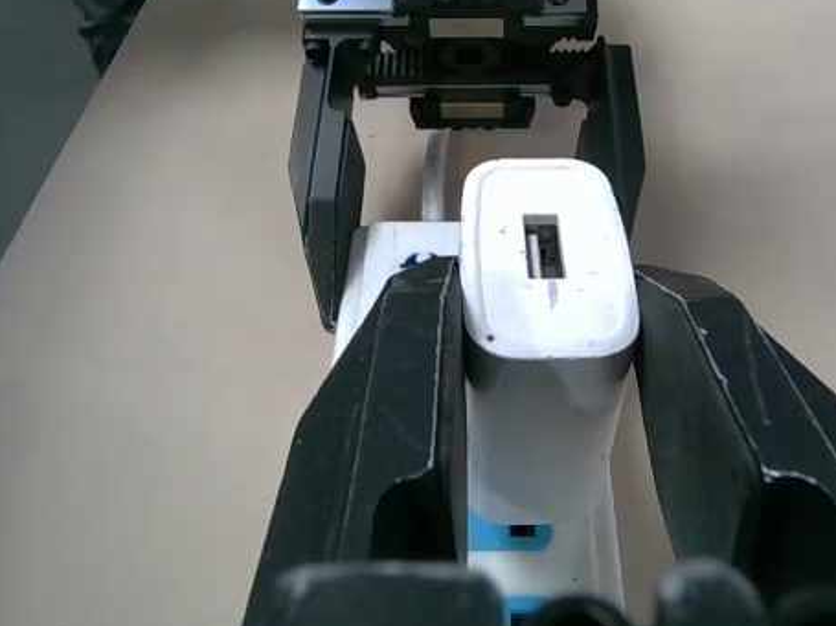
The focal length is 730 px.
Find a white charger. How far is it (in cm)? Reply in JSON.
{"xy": [548, 265], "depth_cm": 9.8}
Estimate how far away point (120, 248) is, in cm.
21.0
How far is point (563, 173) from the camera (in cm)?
10.7
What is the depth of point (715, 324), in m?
0.077
